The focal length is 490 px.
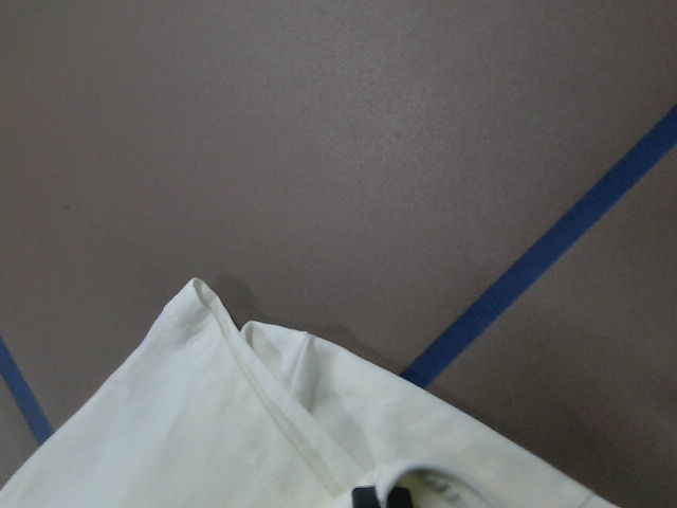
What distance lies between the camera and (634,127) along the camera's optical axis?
0.187 metres

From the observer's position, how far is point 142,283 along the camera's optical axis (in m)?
0.236

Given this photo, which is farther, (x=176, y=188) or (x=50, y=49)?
(x=50, y=49)

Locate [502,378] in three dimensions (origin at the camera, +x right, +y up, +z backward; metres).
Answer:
(0.059, -0.046, -0.178)

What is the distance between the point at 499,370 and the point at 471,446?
0.029 meters

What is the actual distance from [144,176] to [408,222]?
140mm

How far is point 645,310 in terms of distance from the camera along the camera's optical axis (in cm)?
17.0

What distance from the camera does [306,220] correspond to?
218 mm

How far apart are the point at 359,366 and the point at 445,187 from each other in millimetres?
81

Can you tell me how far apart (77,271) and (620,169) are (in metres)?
0.252

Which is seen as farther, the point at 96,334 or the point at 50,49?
the point at 50,49

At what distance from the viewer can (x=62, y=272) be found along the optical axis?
252 millimetres

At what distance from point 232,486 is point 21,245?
17.7 cm

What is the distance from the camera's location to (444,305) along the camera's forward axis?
7.51 inches

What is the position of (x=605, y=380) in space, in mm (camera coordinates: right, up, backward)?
(92, -44, -168)

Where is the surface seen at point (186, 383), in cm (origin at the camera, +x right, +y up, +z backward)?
(-6.7, -5.8, -21.5)

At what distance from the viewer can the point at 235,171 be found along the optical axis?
0.236 meters

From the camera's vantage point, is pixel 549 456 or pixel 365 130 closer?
pixel 549 456

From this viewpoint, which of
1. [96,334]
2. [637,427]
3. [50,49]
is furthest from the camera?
[50,49]

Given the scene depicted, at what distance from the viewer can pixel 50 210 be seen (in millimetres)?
265

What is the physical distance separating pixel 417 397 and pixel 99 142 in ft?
0.699

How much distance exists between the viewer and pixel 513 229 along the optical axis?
190 mm

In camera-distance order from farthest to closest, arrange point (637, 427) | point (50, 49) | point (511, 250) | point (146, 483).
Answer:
1. point (50, 49)
2. point (146, 483)
3. point (511, 250)
4. point (637, 427)
